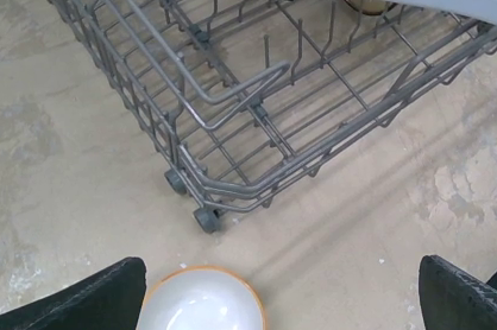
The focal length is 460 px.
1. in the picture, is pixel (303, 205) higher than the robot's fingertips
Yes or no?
yes
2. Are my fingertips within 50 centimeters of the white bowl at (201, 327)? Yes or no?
yes
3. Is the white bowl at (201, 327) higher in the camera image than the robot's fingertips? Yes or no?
no
